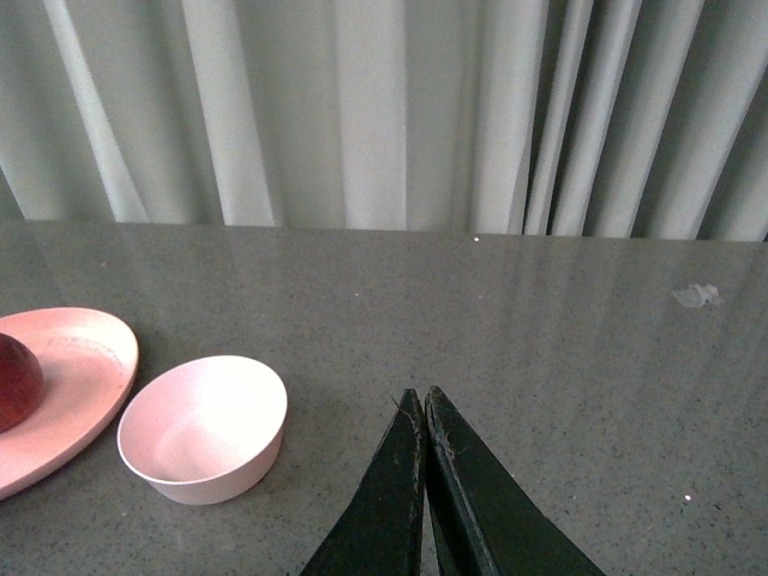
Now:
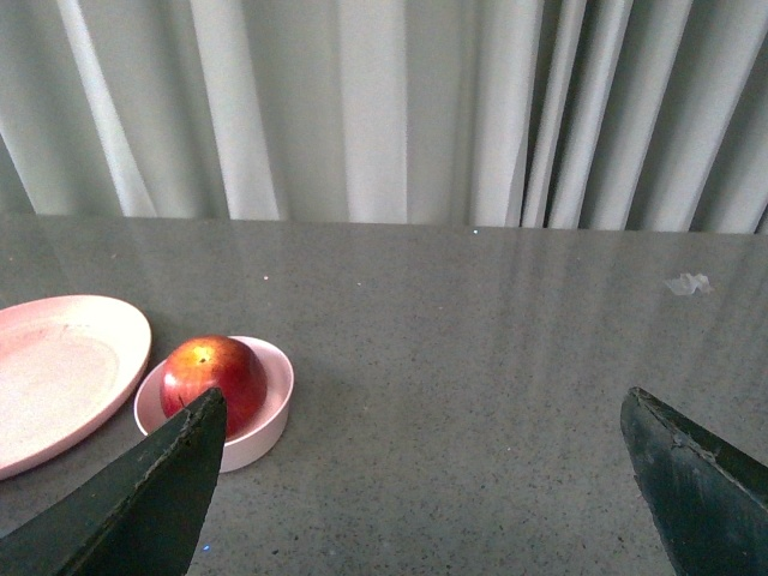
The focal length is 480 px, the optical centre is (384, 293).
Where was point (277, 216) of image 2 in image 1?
[273, 222]
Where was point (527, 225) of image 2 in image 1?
[530, 232]
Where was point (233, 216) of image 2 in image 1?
[227, 222]
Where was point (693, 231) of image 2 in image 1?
[700, 239]
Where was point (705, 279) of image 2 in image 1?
[714, 290]
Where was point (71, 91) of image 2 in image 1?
[60, 93]
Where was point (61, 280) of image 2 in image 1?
[48, 289]
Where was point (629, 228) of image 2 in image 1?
[635, 236]
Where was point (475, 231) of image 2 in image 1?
[477, 238]
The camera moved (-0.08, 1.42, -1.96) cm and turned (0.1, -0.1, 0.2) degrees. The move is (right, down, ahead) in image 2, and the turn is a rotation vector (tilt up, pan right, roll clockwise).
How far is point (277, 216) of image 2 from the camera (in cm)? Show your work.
Same point in image 1: (273, 222)
Lens distortion: small
Corrected for the turn = (273, 222) rotated by (-0.1, 0.1, -0.2) degrees = (274, 223)
Disparity in y = 223 - 216 = 7 px, too small to triangulate
Estimated depth: about 74.3 cm
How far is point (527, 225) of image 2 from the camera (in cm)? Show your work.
Same point in image 1: (530, 232)
Lens distortion: small
Corrected for the turn = (530, 232) rotated by (-0.1, 0.1, -0.2) degrees = (531, 232)
Disparity in y = 232 - 225 = 7 px, too small to triangulate
Estimated depth: about 70.7 cm
